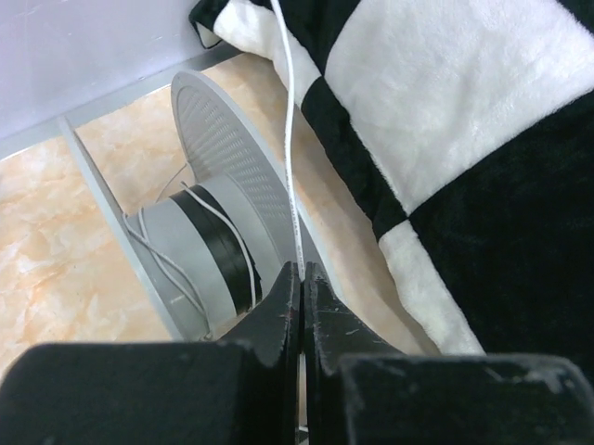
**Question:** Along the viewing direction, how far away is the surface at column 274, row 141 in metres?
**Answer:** 0.406

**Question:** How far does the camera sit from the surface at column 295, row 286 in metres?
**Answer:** 0.119

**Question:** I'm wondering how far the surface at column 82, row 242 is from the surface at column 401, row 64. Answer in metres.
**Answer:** 0.288

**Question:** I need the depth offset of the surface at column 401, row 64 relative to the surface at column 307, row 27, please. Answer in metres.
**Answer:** -0.068

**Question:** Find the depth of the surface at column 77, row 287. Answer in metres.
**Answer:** 0.322

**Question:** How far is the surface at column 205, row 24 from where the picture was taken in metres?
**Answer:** 0.399

